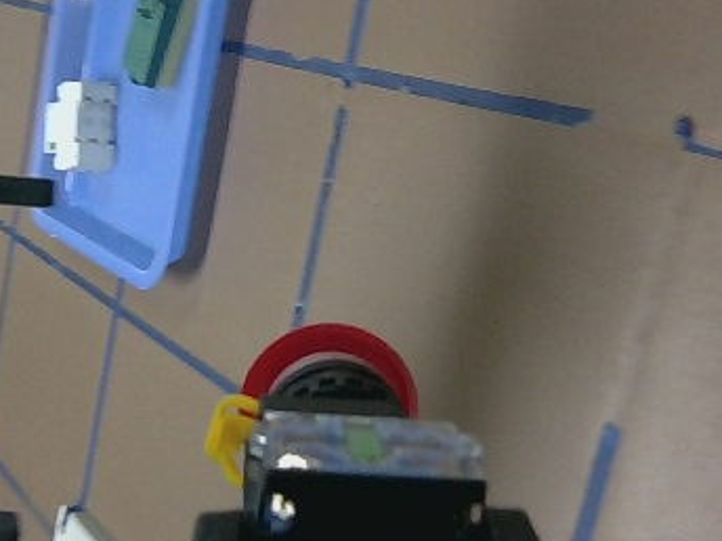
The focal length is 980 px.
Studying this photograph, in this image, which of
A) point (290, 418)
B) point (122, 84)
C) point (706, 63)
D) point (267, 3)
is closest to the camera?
point (290, 418)

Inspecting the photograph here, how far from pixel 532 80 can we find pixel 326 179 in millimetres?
168

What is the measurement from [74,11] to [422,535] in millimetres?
830

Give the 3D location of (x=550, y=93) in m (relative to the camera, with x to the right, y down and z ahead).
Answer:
(0.097, -0.091, 0.503)

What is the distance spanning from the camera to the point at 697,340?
0.446m

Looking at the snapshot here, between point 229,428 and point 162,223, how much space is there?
611 millimetres

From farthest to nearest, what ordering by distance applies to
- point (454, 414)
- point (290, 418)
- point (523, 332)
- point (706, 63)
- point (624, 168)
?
point (454, 414)
point (523, 332)
point (624, 168)
point (706, 63)
point (290, 418)

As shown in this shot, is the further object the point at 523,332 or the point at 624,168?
the point at 523,332

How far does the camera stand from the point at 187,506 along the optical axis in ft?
2.456

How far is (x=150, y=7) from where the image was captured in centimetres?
73.6

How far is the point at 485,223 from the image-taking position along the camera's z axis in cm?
53.5

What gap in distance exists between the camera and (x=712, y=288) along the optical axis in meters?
0.441

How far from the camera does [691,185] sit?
44.8 centimetres

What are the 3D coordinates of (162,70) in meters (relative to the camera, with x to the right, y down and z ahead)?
(-0.156, -0.158, 0.754)

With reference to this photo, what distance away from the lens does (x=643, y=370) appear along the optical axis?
466mm

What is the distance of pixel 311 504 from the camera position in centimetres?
14.7

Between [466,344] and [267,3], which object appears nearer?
[466,344]

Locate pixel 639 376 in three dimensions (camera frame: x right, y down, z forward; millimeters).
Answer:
(128, 49, 467)

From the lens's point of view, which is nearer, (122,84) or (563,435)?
(563,435)

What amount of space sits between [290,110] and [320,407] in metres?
0.501

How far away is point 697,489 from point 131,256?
0.484m

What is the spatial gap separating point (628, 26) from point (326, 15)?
225 mm

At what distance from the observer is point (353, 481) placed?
0.147 metres
